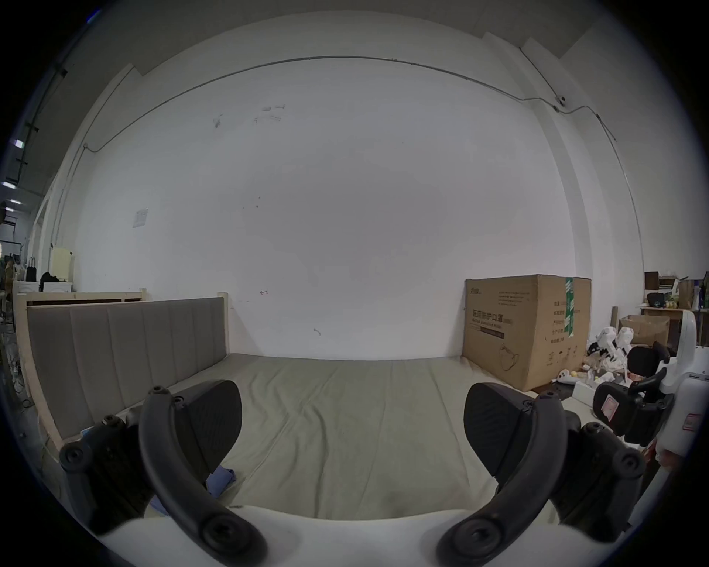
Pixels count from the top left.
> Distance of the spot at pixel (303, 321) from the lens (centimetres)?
120.0 cm
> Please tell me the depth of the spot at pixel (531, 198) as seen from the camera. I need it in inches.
50.2 in
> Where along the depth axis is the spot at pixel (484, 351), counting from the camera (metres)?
0.975 m
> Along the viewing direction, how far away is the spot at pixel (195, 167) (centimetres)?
118.9 cm
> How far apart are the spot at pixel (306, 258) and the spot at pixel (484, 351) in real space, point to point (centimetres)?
114.6 cm
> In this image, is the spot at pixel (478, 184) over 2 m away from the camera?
No
